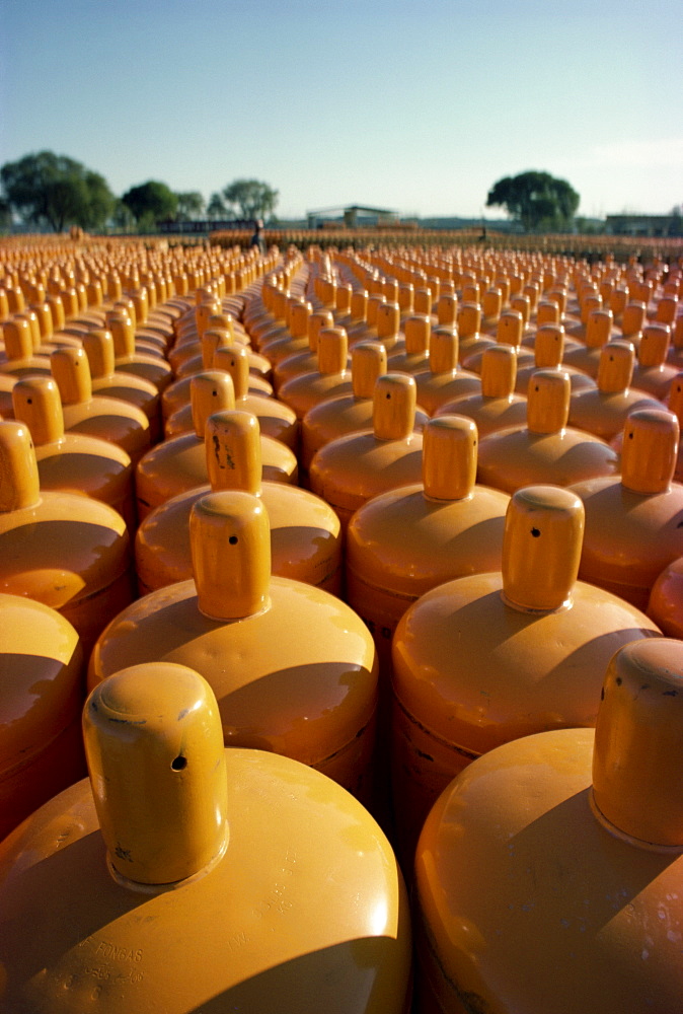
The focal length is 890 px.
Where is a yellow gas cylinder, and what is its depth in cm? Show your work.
Location: (502, 653)
Endpoints: (395, 817), (581, 504)
Size in pixels = sqrt((581 - 395)^2 + (817 - 504)^2) = 364 px
Physical size ≈ 38.9 cm
Depth = focal length * physical size / size in pixels = 890 * 38.9 / 364 = 95.1 cm
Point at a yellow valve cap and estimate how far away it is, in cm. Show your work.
Location: (158, 772)
Endpoints: (146, 664), (168, 883)
Size in pixels = sqrt((168 - 146)^2 + (883 - 664)^2) = 220 px
Physical size ≈ 21.3 cm
Depth = focal length * physical size / size in pixels = 890 * 21.3 / 220 = 86.2 cm
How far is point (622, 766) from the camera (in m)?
0.874
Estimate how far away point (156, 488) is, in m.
1.111
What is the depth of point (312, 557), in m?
1.036
